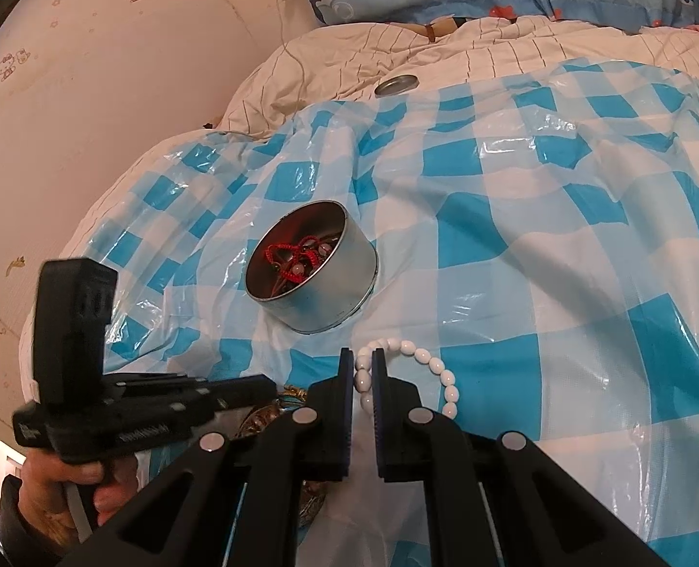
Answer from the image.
(1) Distance between the checked sheet seen at column 554, row 203 and the round metal lid seen at column 396, row 84 please
Reply in plain English.
Solution: My estimate is 55.1 cm.
(2) How far back from the lens is the spot at pixel column 436, row 288? Reply in plain English.
Solution: Roughly 17.8 cm.
(3) Is the distance from the camera to the checked sheet seen at column 554, row 203 greater than the distance to the round metal lid seen at column 396, row 84?
Solution: nope
(4) Please estimate how far the spot at pixel column 172, row 402 lies from the spot at pixel column 189, row 186. Reply in plain English.
Solution: Around 42.9 cm, point to point.
(5) How far is it from the spot at pixel column 436, row 288 over to the spot at pixel column 473, row 95? Reply in plain English.
Solution: Somewhere around 37.9 cm.
(6) Less than 44 cm between the lens and the spot at pixel column 309, row 343?
Solution: yep
(7) I need to know if the spot at pixel column 350, row 42 is closer than 50 cm to the camera.
Solution: nope
